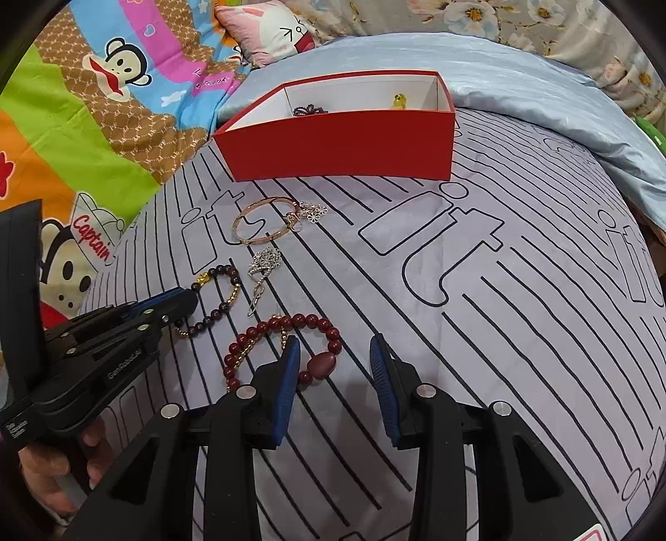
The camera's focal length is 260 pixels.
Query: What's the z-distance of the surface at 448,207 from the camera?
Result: 7.1 in
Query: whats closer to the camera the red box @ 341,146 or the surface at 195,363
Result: the surface at 195,363
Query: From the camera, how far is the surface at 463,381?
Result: 4.6 in
